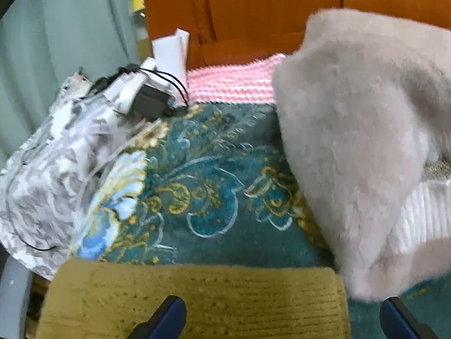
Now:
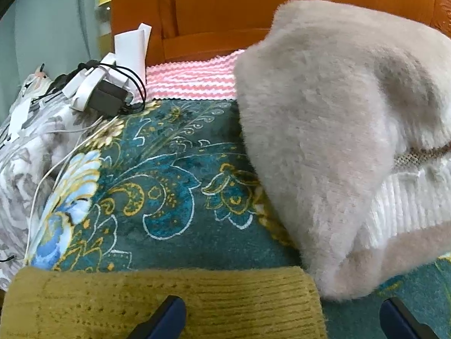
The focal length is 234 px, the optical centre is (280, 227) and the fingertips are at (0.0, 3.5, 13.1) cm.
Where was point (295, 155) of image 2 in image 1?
[329, 164]
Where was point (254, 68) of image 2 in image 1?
[290, 80]
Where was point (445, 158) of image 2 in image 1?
out of view
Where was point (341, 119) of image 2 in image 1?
[370, 132]
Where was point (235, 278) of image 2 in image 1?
[270, 275]
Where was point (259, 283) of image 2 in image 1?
[291, 280]
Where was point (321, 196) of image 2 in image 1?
[352, 203]
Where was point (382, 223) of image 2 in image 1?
[411, 230]
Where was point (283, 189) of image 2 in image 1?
[319, 195]
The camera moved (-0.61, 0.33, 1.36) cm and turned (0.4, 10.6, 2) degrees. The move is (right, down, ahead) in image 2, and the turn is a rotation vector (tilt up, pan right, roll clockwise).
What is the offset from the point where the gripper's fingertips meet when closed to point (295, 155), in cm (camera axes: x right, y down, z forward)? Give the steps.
In image 1: (329, 164)
Lens distortion: too large to triangulate
Depth by eye ≈ 14.2 cm
Right of the camera = (x − centre x) × depth / focal length = (295 − 280) × 14.2 / 234 = 0.9 cm
Down from the camera = (y − centre y) × depth / focal length = (155 − 227) × 14.2 / 234 = -4.4 cm
Offset = (right, down, depth) − fingertips = (0.9, -4.4, 14.2) − (0.0, 3.5, 13.1) = (0.9, -7.9, 1.1) cm
Is that point where the fingertips would close? no
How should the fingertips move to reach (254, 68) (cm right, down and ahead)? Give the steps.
In image 1: (290, 80)
Lens distortion: too large to triangulate
Depth by eye ≈ 15.3 cm
Right of the camera ≈ -2.0 cm
Down from the camera ≈ -12.5 cm
Offset = (right, down, depth) − fingertips = (-2.0, -12.5, 15.3) − (0.0, 3.5, 13.1) = (-2.0, -16.0, 2.2) cm
Is that point where the fingertips would close? no
